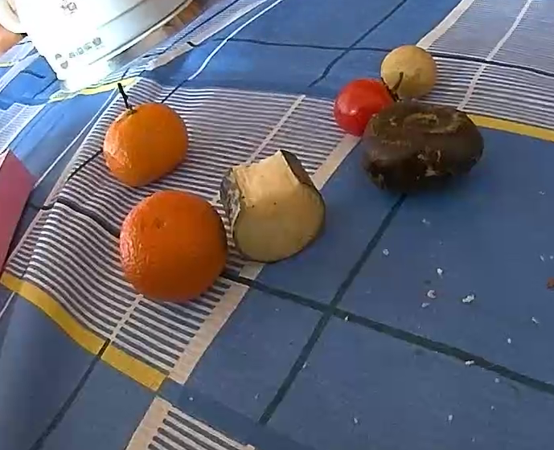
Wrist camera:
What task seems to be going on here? No clear action is visible, but the produce spread on the table may be there to be picked up or sorted.
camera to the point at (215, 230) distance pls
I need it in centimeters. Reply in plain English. Roughly 16.6 centimeters.
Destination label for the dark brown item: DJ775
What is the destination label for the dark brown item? DJ775
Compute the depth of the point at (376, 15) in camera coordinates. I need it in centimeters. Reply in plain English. 29.1 centimeters or so.
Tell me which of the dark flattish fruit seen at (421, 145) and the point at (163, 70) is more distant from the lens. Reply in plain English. The point at (163, 70) is further.
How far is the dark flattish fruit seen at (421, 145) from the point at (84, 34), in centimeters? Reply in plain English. 31.6 centimeters or so.
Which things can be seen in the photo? Two orange citrus fruits, a cut pale piece with dark skin, a small red round item, a small pale yellow round item, a dark brown lumpy item, part of a white patterned vessel, a pink object at the left edge and a blue checked tablecloth.
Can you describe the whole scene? Several fruits or vegetables sit on a blue checked tablecloth with striped bands and yellow lines. There are two orange citrus fruits, a cut pale piece with dark skin, a small red round item, a small pale yellow round item and a dark brown lumpy one. Part of a white patterned vessel shows at the top left, and small crumbs are scattered on the cloth.
